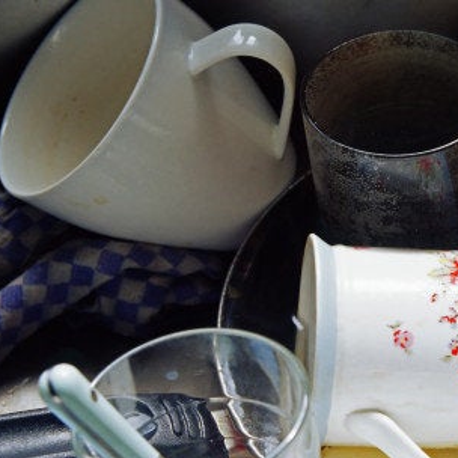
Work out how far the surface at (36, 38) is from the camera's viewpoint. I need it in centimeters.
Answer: Roughly 63.0 centimeters from the viewpoint.
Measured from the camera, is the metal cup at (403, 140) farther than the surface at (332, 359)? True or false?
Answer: true
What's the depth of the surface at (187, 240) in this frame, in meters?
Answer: Roughly 0.623 meters.
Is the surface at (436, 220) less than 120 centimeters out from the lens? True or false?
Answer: true
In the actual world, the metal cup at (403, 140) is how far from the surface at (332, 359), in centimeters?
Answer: The distance is about 12.2 centimeters.
